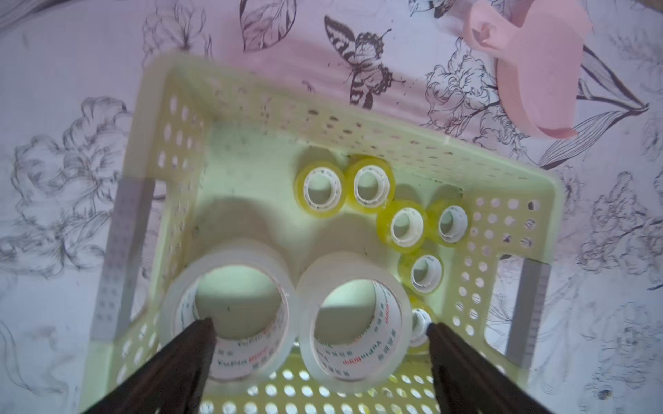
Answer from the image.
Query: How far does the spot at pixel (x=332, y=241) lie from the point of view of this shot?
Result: 9.0 in
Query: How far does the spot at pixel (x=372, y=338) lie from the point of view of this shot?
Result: 8.7 in
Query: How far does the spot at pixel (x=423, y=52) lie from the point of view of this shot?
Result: 9.4 in
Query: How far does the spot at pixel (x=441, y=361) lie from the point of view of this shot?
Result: 3.5 in
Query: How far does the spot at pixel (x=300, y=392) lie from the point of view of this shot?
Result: 7.5 in
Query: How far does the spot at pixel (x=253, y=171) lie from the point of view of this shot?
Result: 8.1 in
